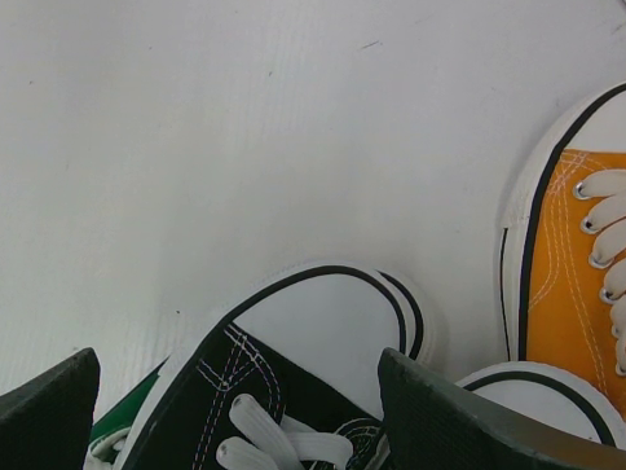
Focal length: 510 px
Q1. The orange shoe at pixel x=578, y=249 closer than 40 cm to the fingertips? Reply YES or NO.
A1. YES

